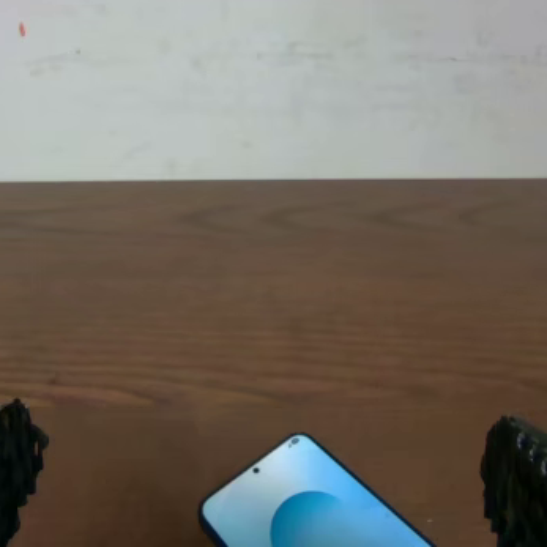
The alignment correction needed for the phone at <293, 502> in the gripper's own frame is 2 centimetres right and 14 centimetres down.
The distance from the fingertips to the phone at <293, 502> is 18 centimetres.
